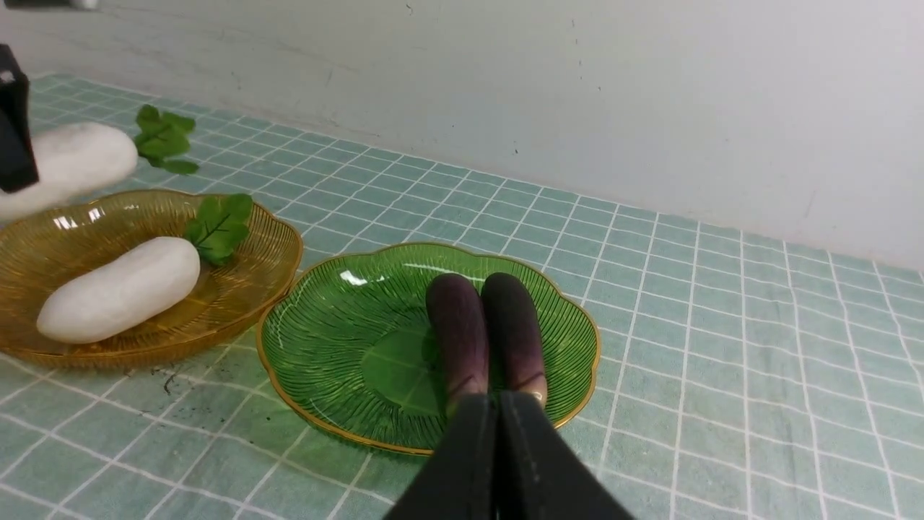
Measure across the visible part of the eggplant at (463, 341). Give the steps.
Physical size ≈ 3.7 cm
Edge pixels: (439, 346), (487, 337)
Apparent size = √((487 − 439)² + (346 − 337)²) = 49 px
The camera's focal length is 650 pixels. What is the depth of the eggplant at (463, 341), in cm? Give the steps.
Depth = focal length × physical size ÷ apparent size = 650 × 3.7 ÷ 49 = 49.1 cm
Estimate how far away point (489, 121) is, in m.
0.845
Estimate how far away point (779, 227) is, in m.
0.785
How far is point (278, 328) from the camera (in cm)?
49.3
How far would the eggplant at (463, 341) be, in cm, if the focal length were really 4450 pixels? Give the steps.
Depth = focal length × physical size ÷ apparent size = 4450 × 3.7 ÷ 49 = 336.0 cm
